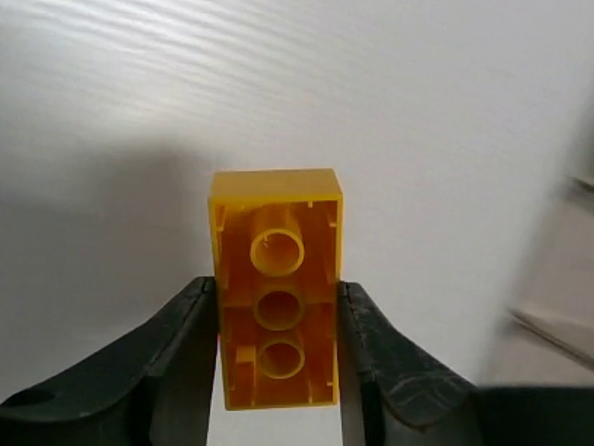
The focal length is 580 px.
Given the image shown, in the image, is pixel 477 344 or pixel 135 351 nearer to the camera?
pixel 135 351

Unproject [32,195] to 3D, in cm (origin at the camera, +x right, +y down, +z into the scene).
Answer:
(-7.9, -0.8, 17.1)

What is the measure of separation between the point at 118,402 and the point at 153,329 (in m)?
0.04

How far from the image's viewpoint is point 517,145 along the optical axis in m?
0.27

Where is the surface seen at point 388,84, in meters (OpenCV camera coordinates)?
(0.035, -0.053, 0.220)

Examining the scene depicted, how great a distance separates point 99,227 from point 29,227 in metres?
0.02

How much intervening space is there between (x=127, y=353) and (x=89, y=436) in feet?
0.11

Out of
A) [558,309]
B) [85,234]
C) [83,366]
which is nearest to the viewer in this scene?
[83,366]

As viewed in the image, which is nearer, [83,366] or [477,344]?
[83,366]

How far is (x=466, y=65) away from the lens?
0.770 feet

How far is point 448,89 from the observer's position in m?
0.23

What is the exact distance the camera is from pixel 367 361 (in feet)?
0.30

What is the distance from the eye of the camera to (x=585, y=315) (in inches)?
13.34

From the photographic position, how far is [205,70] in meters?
0.18

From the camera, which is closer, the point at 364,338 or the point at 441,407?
the point at 441,407

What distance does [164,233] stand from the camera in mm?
195

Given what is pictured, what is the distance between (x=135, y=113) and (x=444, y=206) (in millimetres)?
142

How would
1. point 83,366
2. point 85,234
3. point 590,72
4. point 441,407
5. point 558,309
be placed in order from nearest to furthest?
1. point 441,407
2. point 83,366
3. point 85,234
4. point 590,72
5. point 558,309

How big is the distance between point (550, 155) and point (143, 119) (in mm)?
198

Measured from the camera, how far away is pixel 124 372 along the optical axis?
0.09 m

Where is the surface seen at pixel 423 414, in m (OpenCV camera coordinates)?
(0.014, 0.022, 0.064)

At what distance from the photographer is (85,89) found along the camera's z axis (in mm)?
169

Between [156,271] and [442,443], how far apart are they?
165 mm
